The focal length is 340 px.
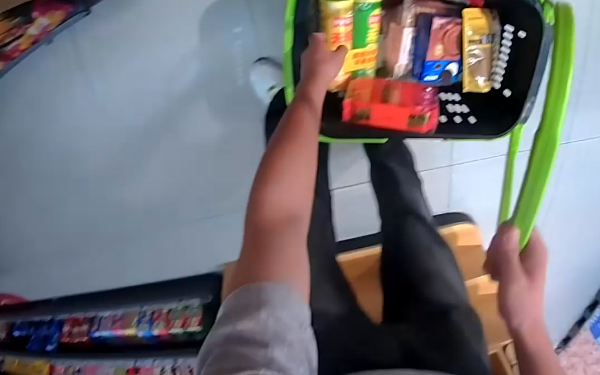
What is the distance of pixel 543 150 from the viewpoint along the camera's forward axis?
0.231 metres

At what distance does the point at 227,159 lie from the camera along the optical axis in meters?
1.130

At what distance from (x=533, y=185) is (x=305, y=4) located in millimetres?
478

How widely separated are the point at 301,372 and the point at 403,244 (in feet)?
1.423

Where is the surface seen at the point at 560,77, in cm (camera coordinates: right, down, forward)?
(19.5, -9.1, 20.0)

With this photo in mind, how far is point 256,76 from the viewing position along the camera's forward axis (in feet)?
3.168

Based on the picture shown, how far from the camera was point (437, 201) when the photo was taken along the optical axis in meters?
1.292

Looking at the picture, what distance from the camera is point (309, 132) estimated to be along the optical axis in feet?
1.476

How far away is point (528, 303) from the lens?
267mm

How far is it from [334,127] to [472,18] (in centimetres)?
37.6

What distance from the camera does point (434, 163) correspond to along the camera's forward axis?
1.225 metres

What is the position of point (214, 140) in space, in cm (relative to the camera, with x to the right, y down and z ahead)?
(-28.4, -15.1, 109.3)

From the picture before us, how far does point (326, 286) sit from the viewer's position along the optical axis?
53.2 centimetres

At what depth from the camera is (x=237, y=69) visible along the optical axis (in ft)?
3.234

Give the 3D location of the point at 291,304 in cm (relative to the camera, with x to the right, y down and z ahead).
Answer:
(-1.0, 9.8, 28.3)
